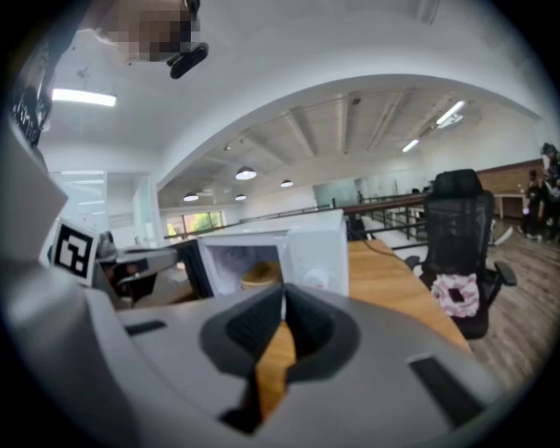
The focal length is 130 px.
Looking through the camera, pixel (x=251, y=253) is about 57.6 centimetres away.
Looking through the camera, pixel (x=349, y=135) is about 378.9 centimetres away.
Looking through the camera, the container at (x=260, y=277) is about 36.5 centimetres away.
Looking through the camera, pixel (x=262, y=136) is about 353.8 centimetres away.
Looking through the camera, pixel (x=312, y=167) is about 511.7 centimetres away.
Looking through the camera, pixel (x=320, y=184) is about 514.8 centimetres away.
